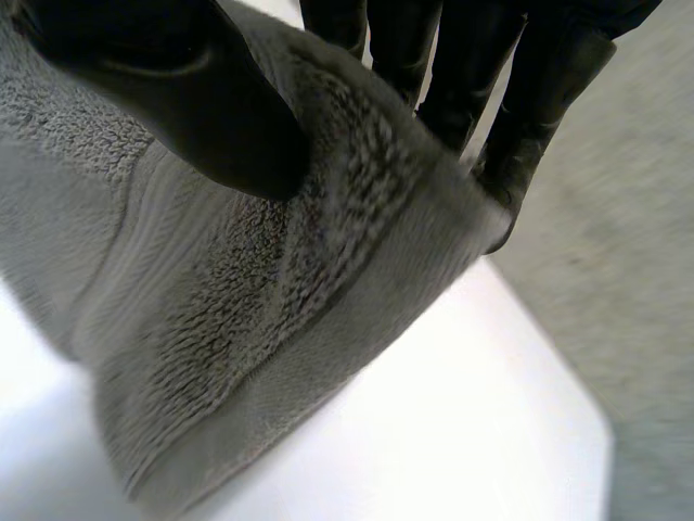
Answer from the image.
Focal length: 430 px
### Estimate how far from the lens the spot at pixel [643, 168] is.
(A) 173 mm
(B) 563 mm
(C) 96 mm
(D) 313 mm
B

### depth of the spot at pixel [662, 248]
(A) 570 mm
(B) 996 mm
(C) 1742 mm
A

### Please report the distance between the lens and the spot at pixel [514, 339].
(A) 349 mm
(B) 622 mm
B

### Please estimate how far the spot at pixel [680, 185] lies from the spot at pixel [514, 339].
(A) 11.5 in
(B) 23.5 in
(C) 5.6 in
A

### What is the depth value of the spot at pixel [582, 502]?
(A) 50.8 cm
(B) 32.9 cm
A

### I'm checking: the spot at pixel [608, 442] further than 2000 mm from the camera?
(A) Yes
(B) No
B

